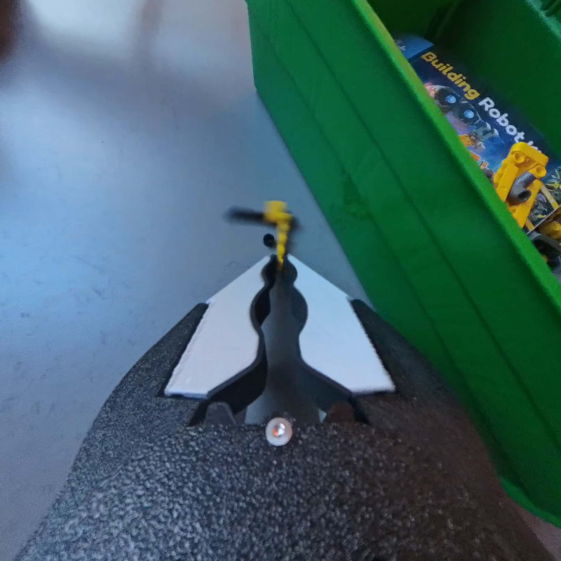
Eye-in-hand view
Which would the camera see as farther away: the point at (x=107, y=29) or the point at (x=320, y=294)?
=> the point at (x=107, y=29)
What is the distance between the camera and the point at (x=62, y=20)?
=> 182 mm
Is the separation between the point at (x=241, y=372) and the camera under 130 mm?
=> yes
